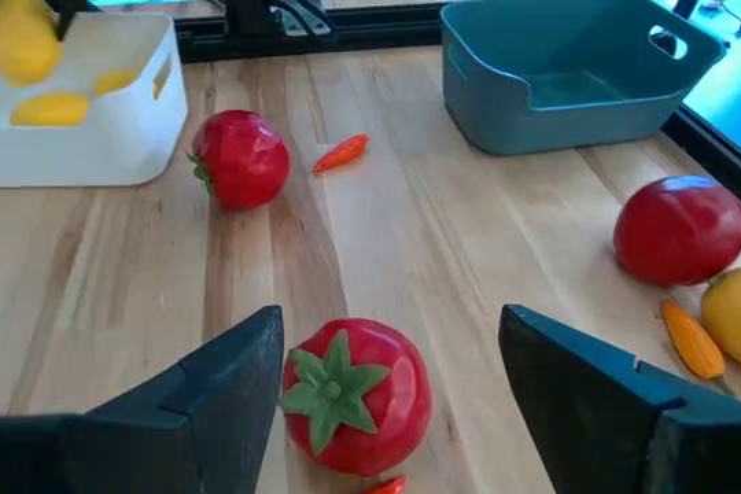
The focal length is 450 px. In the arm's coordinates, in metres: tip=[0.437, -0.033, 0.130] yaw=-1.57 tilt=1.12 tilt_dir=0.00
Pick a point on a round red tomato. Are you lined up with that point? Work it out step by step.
Round red tomato: at (357, 391)
Spot straight below the gripper: (383, 453)
Error right in the picture ≈ -0.010 m
Error up in the picture ≈ 0.018 m
Picture right, in the arm's axes = (cos(yaw), sin(yaw)) = (cos(-1.57), sin(-1.57)) = (0.001, -1.000)
Picture up, in the arm's axes = (-sin(yaw), cos(yaw)) = (1.000, 0.001)
Move = error right × picture right + error up × picture up = -0.010 × (0.001, -1.000) + 0.018 × (1.000, 0.001) = (0.018, 0.010) m
New position = tip + move = (0.437, -0.033) + (0.018, 0.010) = (0.455, -0.023) m
Length of the move = √(0.018² + 0.010²) = 0.021 m
Lined up (within 0.02 m)? 0.021 ≥ 0.02, so no
